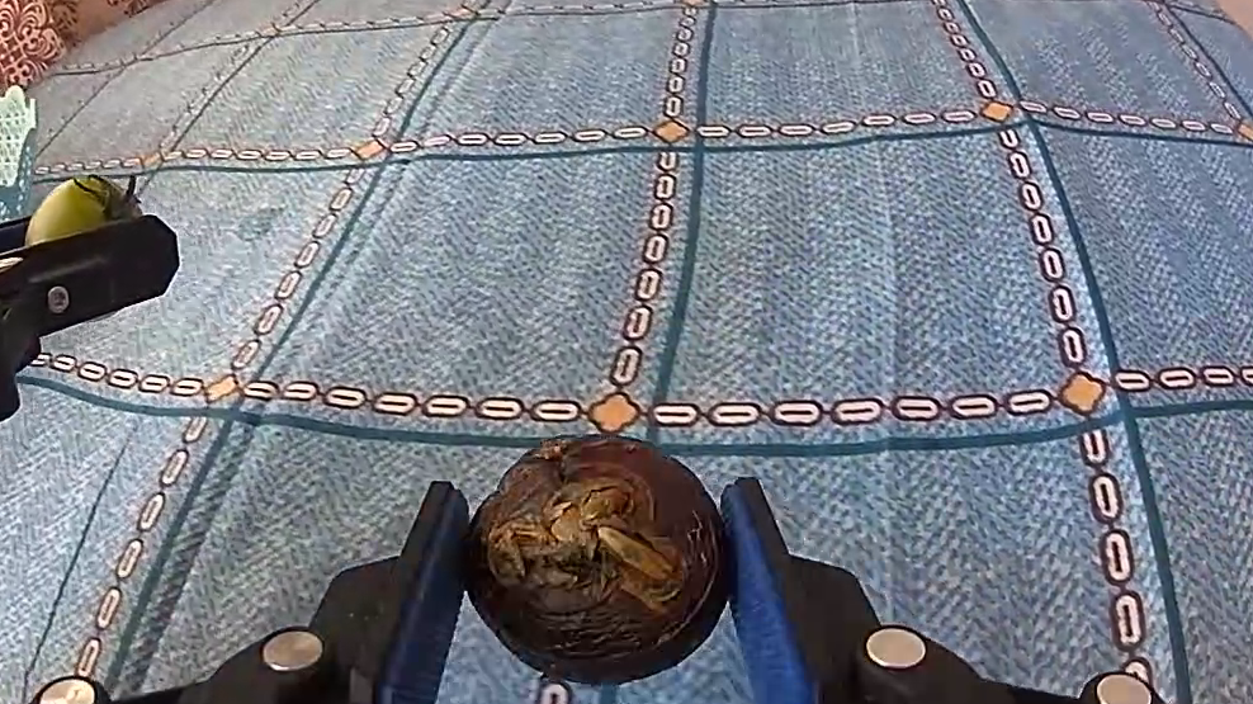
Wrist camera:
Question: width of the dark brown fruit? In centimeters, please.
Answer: 3.7 cm

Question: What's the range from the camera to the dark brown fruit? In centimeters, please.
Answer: 10.3 cm

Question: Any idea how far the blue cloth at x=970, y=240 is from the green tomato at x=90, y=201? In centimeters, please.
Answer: 24.5 cm

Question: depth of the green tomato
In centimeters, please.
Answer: 15.2 cm

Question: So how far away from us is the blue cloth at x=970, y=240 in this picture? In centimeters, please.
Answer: 22.6 cm

